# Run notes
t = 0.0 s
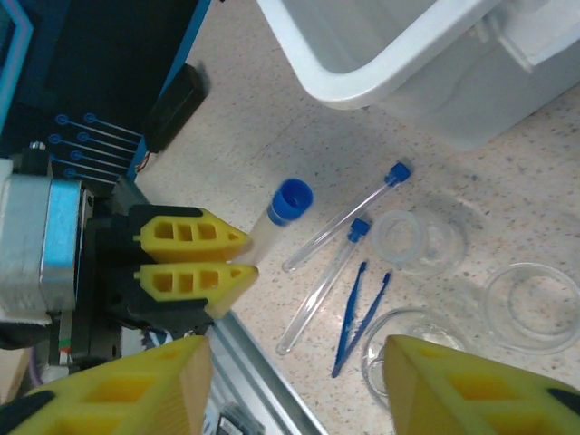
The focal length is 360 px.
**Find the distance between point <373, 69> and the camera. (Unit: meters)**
about 0.142 m

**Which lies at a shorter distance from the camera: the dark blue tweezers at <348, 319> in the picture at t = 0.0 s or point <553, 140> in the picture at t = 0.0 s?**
point <553, 140> in the picture at t = 0.0 s

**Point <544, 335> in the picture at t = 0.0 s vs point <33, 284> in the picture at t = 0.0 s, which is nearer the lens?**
point <33, 284> in the picture at t = 0.0 s

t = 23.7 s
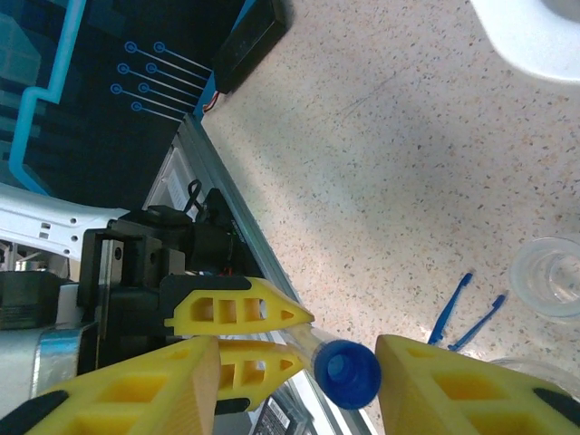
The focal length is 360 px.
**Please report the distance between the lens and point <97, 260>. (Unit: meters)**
about 0.157 m

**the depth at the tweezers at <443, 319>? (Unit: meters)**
about 0.256 m

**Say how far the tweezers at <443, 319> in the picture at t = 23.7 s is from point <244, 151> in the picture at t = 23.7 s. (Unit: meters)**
about 0.342 m

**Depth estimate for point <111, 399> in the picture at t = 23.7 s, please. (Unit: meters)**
about 0.067 m

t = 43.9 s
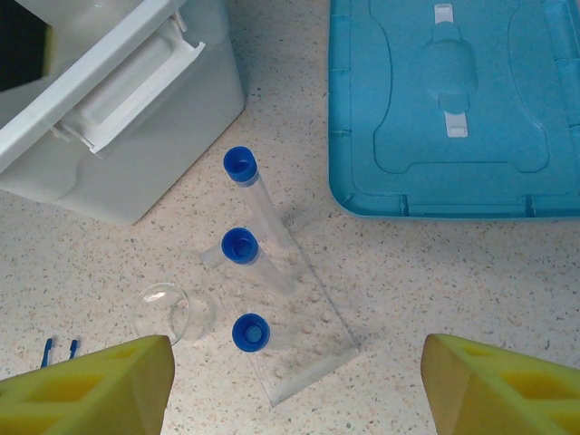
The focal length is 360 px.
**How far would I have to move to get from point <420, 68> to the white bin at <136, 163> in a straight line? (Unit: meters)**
about 0.293 m

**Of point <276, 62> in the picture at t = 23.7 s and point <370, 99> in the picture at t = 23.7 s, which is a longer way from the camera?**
point <276, 62> in the picture at t = 23.7 s

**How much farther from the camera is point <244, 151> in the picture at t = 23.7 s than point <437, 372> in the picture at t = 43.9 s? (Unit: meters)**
0.411 m

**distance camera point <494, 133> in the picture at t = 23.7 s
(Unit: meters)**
about 0.253 m

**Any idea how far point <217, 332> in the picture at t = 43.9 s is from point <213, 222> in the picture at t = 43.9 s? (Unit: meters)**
about 0.102 m

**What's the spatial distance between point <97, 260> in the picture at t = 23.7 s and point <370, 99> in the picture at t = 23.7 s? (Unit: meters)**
about 0.281 m

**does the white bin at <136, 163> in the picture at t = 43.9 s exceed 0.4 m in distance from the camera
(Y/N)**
N

